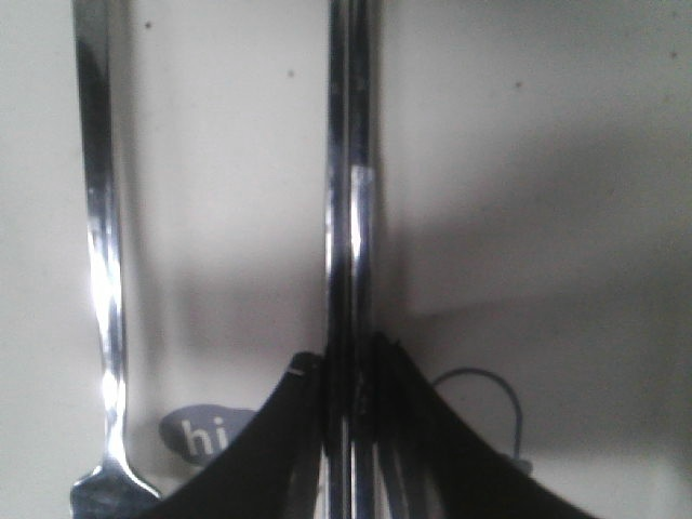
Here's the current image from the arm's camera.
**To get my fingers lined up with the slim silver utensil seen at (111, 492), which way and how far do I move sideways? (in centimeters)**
5.6 centimeters left.

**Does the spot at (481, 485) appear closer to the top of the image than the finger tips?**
No.

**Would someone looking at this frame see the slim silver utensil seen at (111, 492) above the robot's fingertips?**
No.

